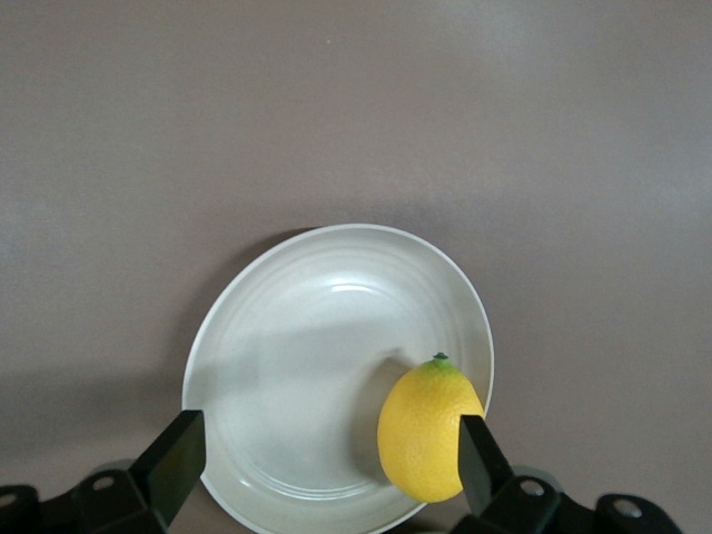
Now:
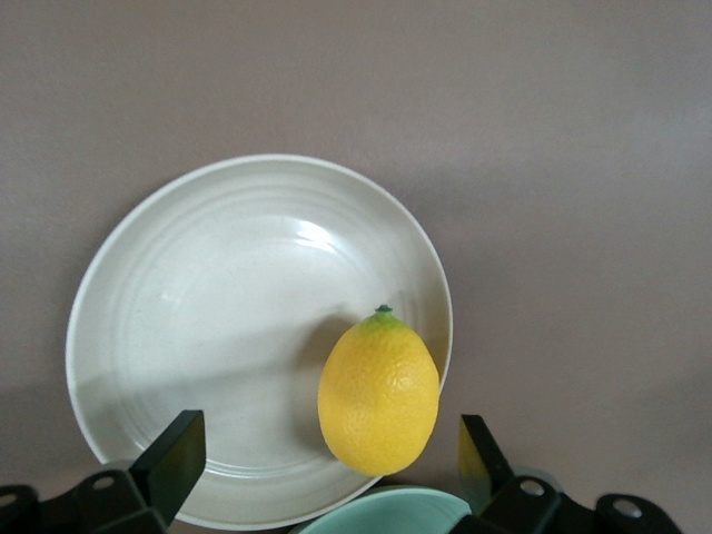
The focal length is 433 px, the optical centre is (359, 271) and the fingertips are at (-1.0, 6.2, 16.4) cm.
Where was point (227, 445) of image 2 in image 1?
[297, 469]
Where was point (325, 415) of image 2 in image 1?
[387, 447]
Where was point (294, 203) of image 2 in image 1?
[364, 260]
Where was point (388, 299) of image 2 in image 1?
[437, 342]
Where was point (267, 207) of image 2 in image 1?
[342, 263]
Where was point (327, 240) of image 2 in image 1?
[389, 292]
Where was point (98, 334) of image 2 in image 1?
[206, 363]
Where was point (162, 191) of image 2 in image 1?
[266, 255]
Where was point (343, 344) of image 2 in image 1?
[405, 385]
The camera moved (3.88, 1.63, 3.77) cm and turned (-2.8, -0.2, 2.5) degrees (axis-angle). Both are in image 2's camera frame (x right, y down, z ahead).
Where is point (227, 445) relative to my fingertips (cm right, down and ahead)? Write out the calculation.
Same point in image 1: (297, 469)
Lens distortion: small
Without the rotation = (297, 469) rotated by (2.8, 0.2, -2.5) degrees = (308, 446)
Shift in x = 308 − 227 = 81 px
Pixels from centre = 308 − 359 = -51 px
Depth = (focal length × move right − pixels from centre × move ahead) / shift = (433 × 3.88 − (-51) × 3.77) / 81 = (1680.04 − (-192.27)) / 81 = 1872.31 / 81 = 23.1 cm
Right of the camera = (x − centre x) × depth / focal length = (227 − 359) × 23.1 / 433 = -7.0 cm
Down from the camera = (y − centre y) × depth / focal length = (445 − 271) × 23.1 / 433 = 9.3 cm
Offset = (right, down, depth) − fingertips = (-7.0, 9.3, 23.1) − (-1.0, 6.2, 16.4) = (-6.0, 3.1, 6.7) cm
Between the fingers? no
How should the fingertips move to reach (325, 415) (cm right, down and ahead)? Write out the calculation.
Same point in image 1: (387, 447)
Lens distortion: small
Without the rotation = (387, 447) rotated by (2.8, 0.2, -2.5) degrees = (395, 421)
Shift in x = 395 − 325 = 70 px
Pixels from centre = 395 − 359 = 36 px
Depth = (focal length × move right − pixels from centre × move ahead) / shift = (433 × 3.88 − 36 × 3.77) / 70 = (1680.04 − 135.72) / 70 = 1544.32 / 70 = 22.1 cm
Right of the camera = (x − centre x) × depth / focal length = (325 − 359) × 22.1 / 433 = -1.7 cm
Down from the camera = (y − centre y) × depth / focal length = (415 − 271) × 22.1 / 433 = 7.3 cm
Offset = (right, down, depth) − fingertips = (-1.7, 7.3, 22.1) − (-1.0, 6.2, 16.4) = (-0.7, 1.1, 5.7) cm
Between the fingers? no
